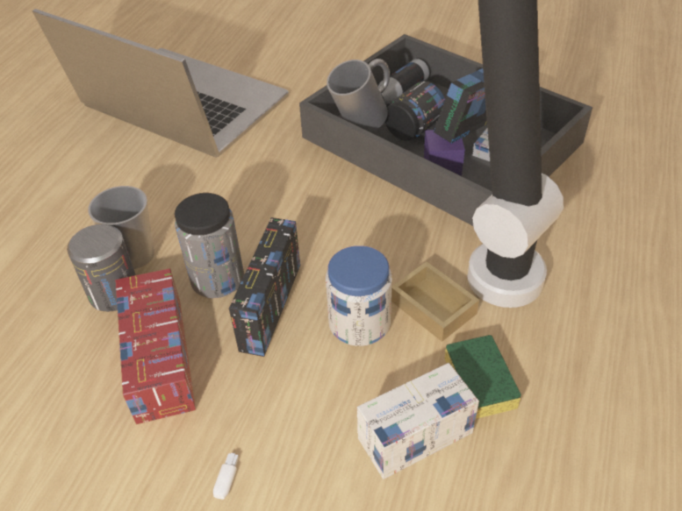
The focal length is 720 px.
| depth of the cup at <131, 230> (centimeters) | 102.0 |
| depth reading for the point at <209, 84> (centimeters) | 140.9 |
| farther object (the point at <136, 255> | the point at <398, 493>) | point at <136, 255> |
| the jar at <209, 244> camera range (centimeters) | 95.4 |
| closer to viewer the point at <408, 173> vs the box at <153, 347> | box at <153, 347> |
